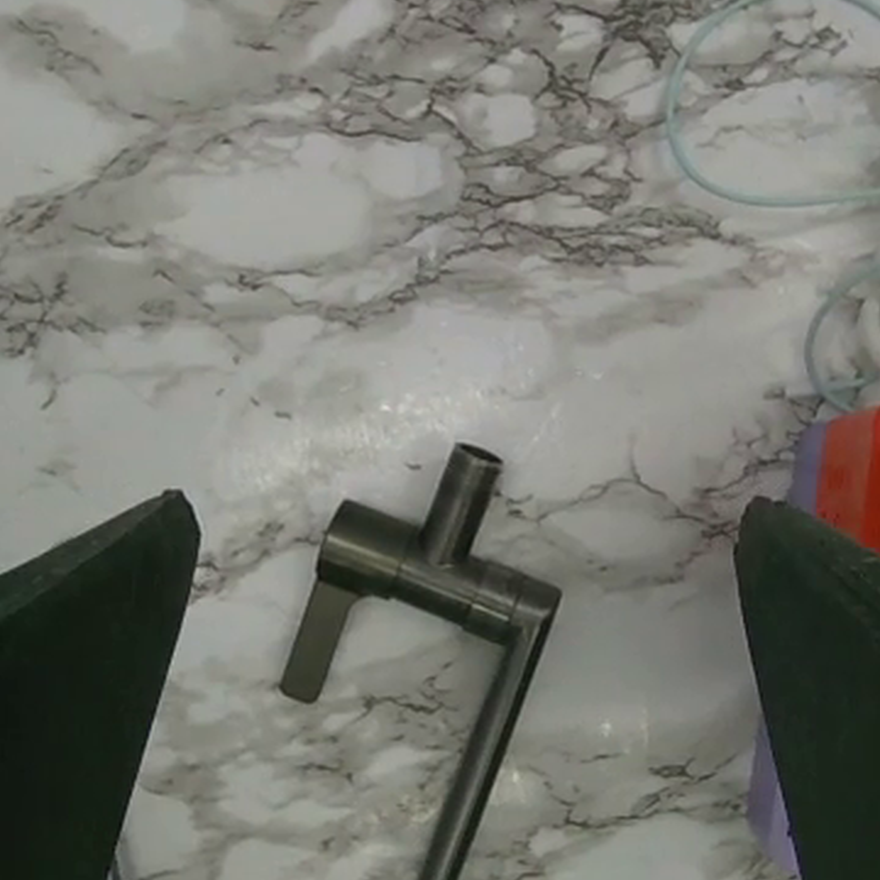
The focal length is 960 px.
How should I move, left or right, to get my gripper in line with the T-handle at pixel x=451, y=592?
Left
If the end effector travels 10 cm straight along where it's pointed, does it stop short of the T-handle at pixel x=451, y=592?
No
